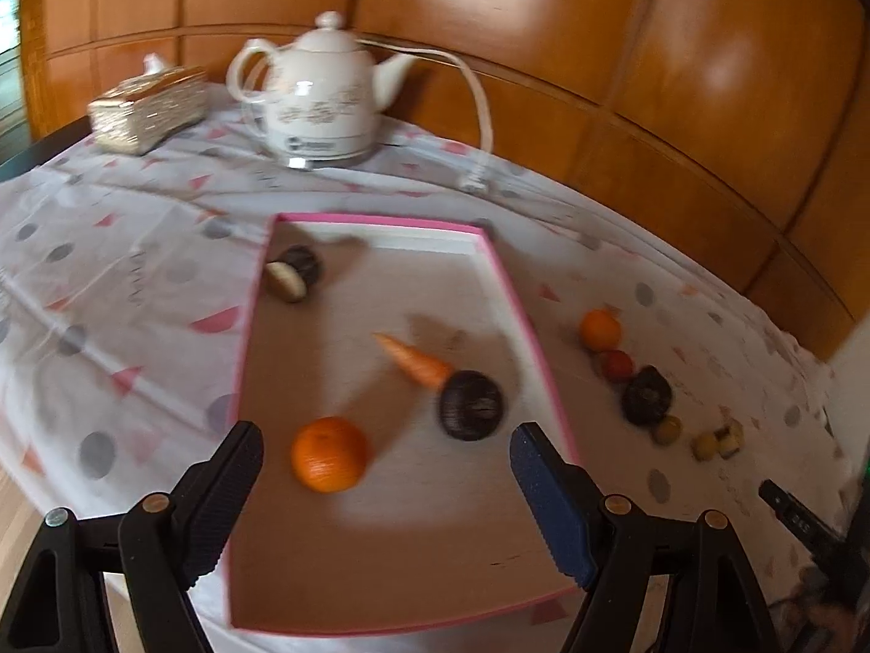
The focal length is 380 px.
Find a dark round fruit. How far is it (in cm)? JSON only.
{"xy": [472, 403], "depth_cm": 21.1}
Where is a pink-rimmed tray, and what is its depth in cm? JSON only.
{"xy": [435, 539], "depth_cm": 17.8}
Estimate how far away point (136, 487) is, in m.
0.166
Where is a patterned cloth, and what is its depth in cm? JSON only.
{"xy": [88, 289], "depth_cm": 25.2}
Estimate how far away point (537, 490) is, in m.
0.089
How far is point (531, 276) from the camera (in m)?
0.355
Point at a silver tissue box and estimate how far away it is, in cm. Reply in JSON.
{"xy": [136, 113], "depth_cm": 38.2}
